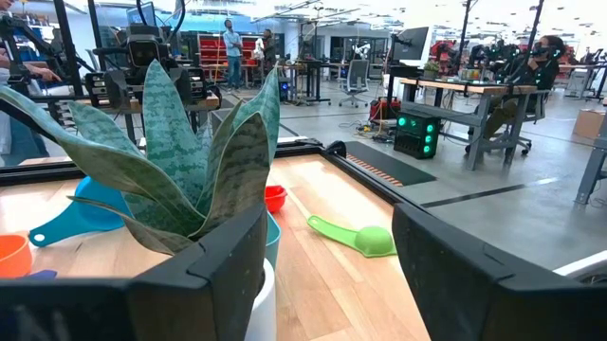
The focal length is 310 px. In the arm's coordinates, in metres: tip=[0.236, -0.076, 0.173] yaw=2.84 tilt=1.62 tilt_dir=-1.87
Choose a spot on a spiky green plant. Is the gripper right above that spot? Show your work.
Spiky green plant: at (193, 157)
Spot straight below the gripper: below the picture
Error right in the picture ≈ -0.078 m
Error up in the picture ≈ 0.079 m
Picture right, in the arm's axes = (cos(yaw), sin(yaw)) = (cos(2.84), sin(2.84)) = (-0.955, 0.297)
Picture up, in the arm's axes = (-sin(yaw), cos(yaw)) = (-0.297, -0.955)
Move = error right × picture right + error up × picture up = -0.078 × (-0.955, 0.297) + 0.079 × (-0.297, -0.955) = (0.051, -0.099) m
Target = tip + move = (0.236, -0.076) + (0.051, -0.099) = (0.287, -0.175) m
Length of the move = √(0.051² + (-0.099)²) = 0.111 m
Lined up (within 0.02 m)? 0.111 ≥ 0.02, so no
